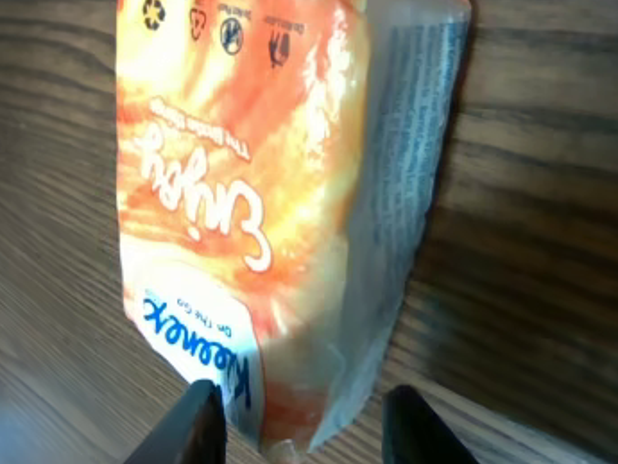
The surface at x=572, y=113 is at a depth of 7.4 cm.
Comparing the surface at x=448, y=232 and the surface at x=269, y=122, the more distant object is the surface at x=448, y=232.
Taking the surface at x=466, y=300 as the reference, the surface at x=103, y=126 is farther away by 6.1 cm.
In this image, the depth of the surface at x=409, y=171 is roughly 8.1 cm.
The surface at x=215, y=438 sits 8.8 cm from the camera.
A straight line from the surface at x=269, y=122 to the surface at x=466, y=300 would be 4.6 cm long.
